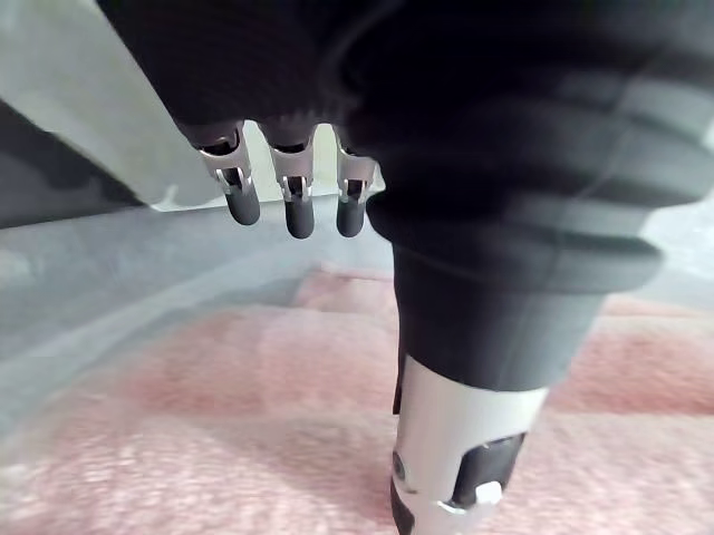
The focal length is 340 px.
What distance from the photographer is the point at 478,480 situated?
0.07m

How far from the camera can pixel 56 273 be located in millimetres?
240

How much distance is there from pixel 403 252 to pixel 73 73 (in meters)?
0.17

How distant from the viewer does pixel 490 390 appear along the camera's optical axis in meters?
0.06

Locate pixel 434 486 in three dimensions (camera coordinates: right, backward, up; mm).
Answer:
(15, -74, -46)

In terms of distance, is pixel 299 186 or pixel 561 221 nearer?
pixel 561 221

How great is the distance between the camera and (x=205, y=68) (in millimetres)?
69

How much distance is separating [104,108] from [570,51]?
0.629 feet

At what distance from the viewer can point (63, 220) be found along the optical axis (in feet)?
0.82

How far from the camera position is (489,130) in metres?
0.05

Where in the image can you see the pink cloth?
(280, 424)

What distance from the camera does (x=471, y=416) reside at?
64 mm

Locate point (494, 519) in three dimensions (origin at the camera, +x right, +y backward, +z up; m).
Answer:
(0.036, -0.094, -0.068)

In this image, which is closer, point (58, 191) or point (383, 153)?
point (383, 153)

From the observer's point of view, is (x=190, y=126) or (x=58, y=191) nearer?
(x=190, y=126)

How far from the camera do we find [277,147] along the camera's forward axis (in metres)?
0.13

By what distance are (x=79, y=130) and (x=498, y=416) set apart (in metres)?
0.22

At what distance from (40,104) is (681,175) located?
22.8 centimetres
